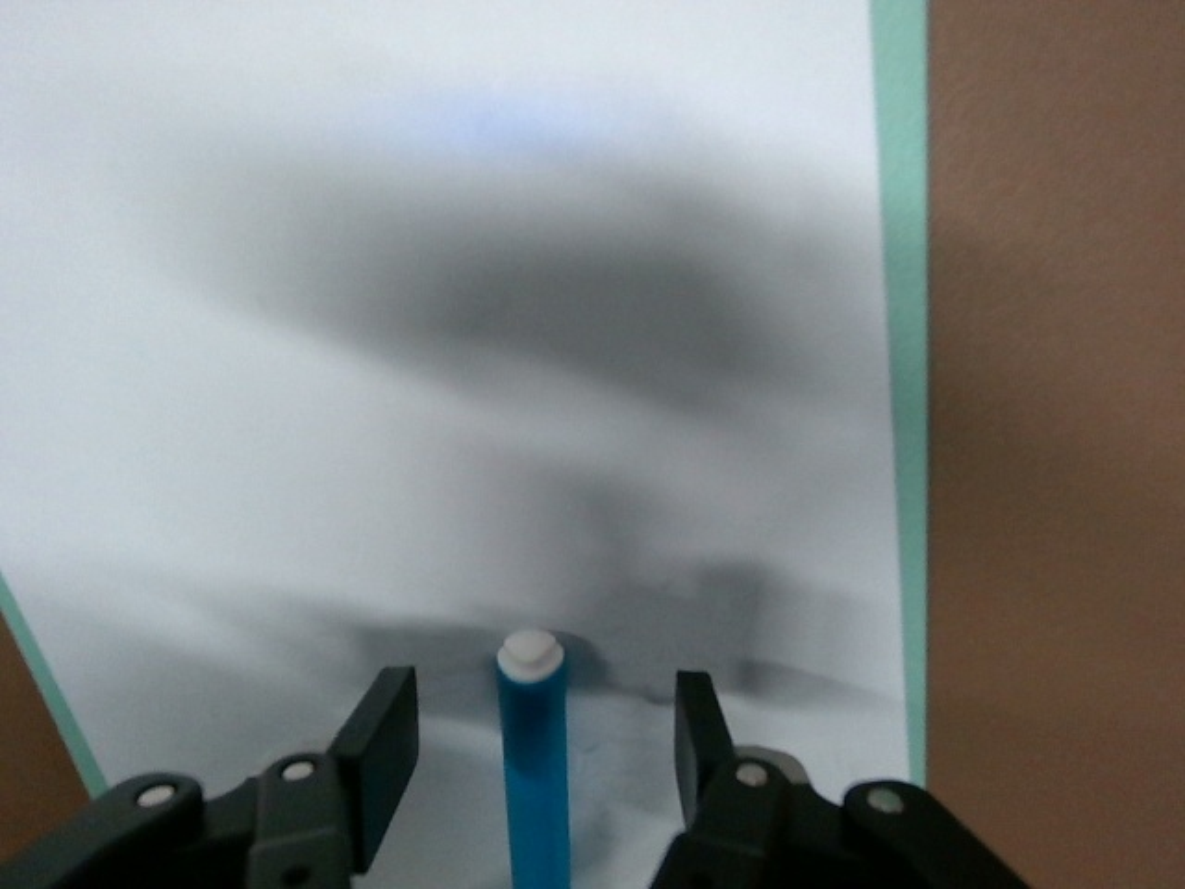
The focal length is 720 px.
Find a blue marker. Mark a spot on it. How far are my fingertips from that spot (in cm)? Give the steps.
Where the fingertips would meet: pixel (550, 708), depth ≈ 16.4 cm
Blue marker: pixel (532, 671), depth ≈ 16.1 cm
Ahead = object depth - fingertip depth = 16.1 - 16.4 = -0.3 cm
Right of the fingertips ≈ -0.4 cm
Down from the fingertips ≈ -0.9 cm
Total distance = √(ahead² + right² + down²) = √((-0.3)² + (-0.4)² + (-0.9)²) = 1.0 cm
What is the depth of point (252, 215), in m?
0.14
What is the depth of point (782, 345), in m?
0.15
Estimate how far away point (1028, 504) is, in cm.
15.6
